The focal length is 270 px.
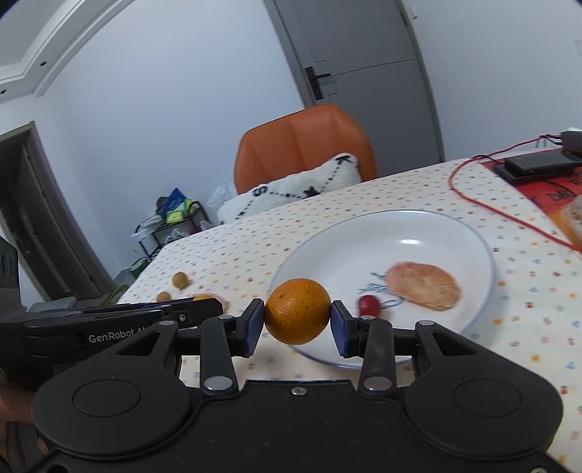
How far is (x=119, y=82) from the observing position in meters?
1.587

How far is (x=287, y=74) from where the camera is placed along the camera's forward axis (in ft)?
5.174

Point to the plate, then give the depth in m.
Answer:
[484,255], 0.195 m

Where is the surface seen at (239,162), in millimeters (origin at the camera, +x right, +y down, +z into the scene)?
(-211, -273, 912)

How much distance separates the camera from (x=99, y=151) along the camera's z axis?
189.2cm

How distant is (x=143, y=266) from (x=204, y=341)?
2.408 metres

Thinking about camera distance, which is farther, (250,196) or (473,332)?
(250,196)

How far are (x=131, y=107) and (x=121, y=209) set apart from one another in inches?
38.24

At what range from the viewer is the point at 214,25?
4.572 ft

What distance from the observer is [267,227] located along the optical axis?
0.495 meters

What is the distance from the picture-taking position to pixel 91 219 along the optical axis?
7.409 ft

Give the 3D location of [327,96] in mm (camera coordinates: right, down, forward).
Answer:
(185, -955, 1624)

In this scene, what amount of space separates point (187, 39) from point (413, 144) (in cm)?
182.9

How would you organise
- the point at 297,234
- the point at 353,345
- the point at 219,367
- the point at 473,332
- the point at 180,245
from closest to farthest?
1. the point at 219,367
2. the point at 353,345
3. the point at 473,332
4. the point at 297,234
5. the point at 180,245

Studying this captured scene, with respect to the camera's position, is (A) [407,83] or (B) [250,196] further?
(A) [407,83]

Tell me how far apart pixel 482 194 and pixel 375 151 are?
1.574 m

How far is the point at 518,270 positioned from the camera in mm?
204

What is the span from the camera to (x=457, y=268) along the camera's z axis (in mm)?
226
